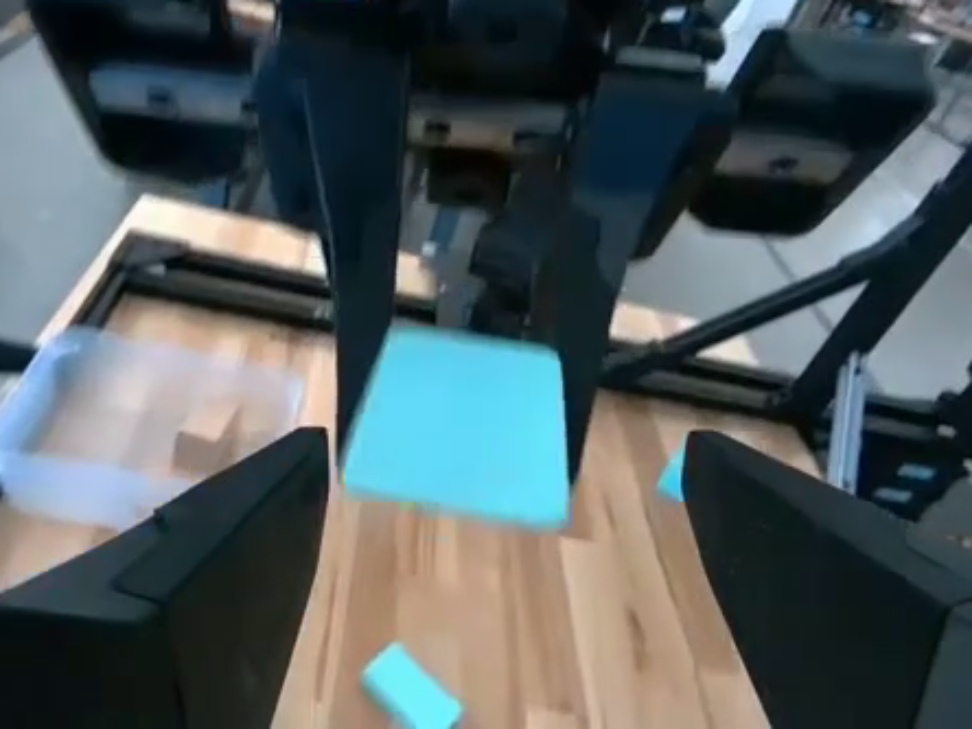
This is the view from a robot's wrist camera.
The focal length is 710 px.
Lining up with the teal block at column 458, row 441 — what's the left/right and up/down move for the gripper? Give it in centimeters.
Left by 1.0 centimeters, up by 0.7 centimeters

